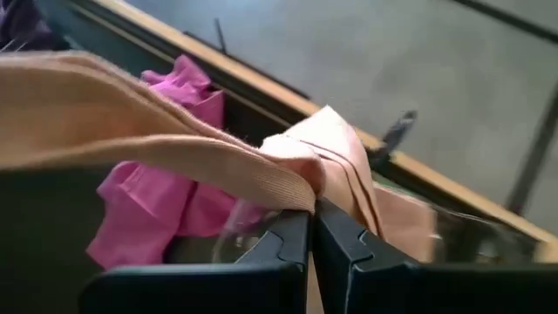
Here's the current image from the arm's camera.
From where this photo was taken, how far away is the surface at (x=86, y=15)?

Roughly 47.7 centimeters

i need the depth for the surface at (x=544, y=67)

Roughly 137.7 centimeters

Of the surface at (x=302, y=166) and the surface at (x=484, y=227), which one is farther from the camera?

The surface at (x=484, y=227)

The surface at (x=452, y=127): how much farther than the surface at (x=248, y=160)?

Roughly 121.3 centimeters

